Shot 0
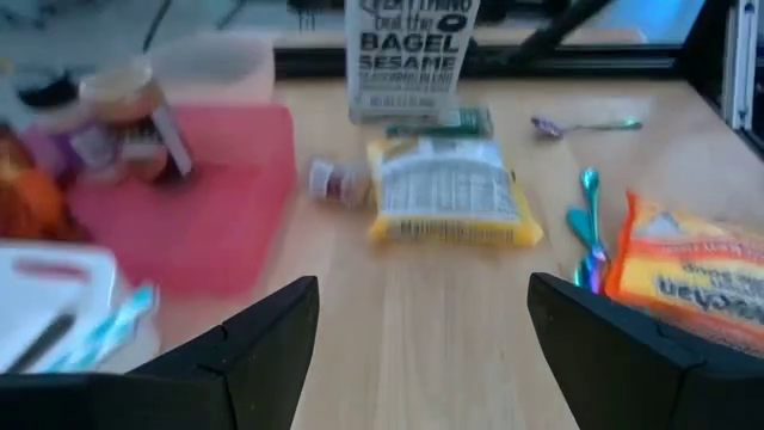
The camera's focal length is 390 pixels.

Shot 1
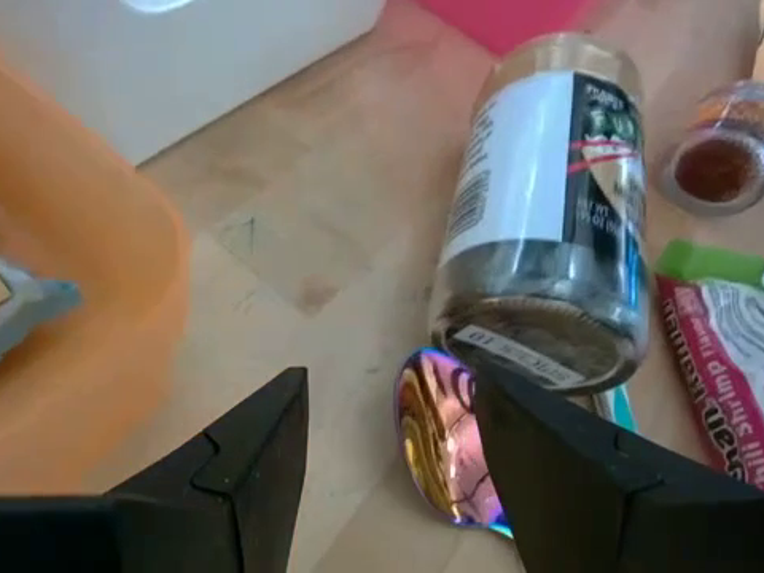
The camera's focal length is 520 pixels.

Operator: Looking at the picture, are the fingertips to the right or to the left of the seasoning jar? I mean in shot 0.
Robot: Right
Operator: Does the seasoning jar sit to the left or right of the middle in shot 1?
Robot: Right
